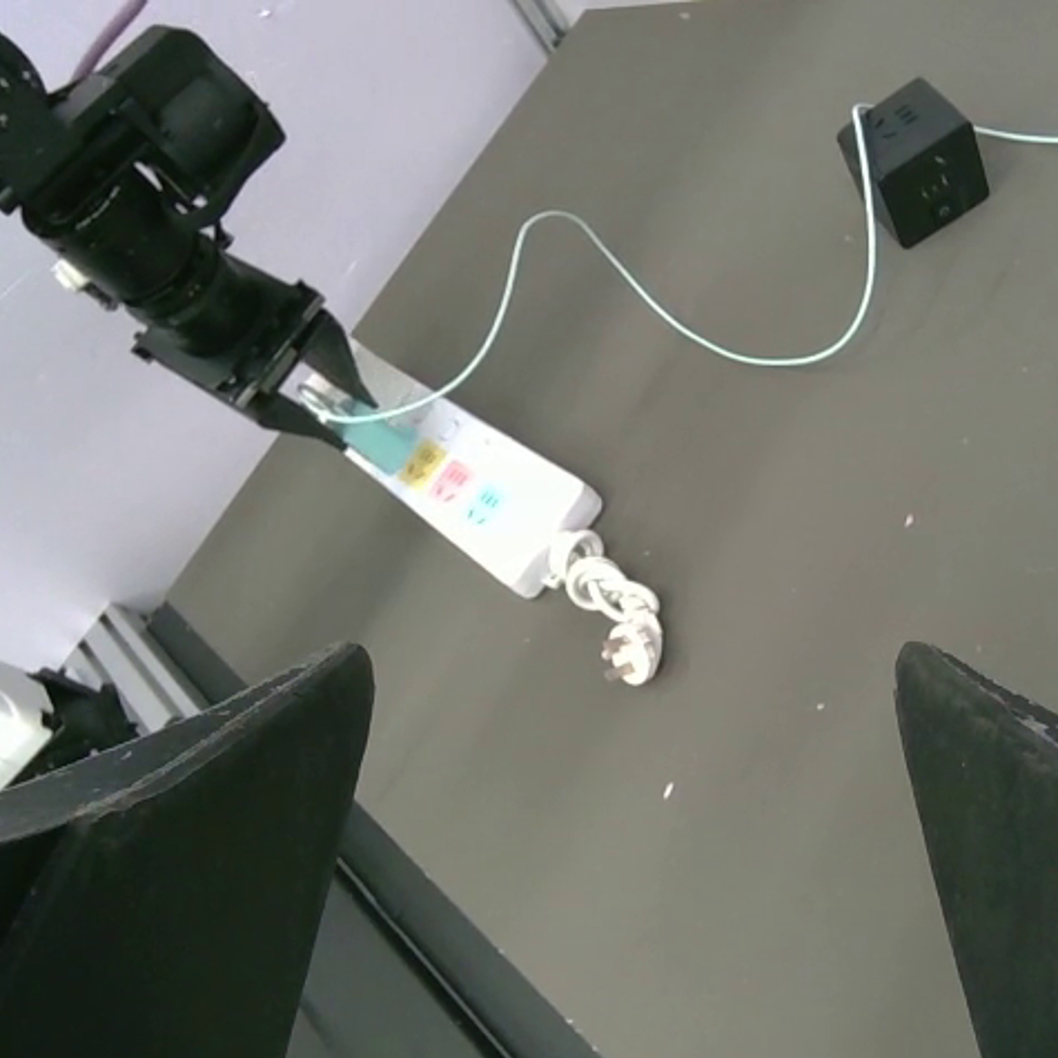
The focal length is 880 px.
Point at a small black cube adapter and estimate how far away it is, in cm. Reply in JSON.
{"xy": [921, 163], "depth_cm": 48.8}
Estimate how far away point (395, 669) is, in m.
0.586
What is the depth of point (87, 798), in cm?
8.1
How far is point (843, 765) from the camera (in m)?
0.412
